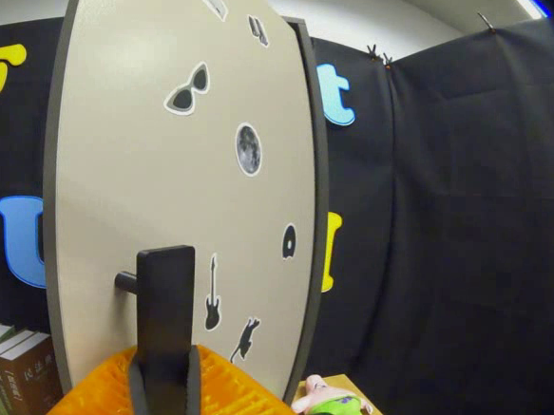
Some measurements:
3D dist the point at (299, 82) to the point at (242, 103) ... 7 inches
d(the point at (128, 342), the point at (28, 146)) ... 32 inches
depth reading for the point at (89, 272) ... 5 inches
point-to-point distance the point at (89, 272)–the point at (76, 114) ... 3 inches
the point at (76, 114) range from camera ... 5 inches
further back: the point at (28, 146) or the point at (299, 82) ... the point at (28, 146)
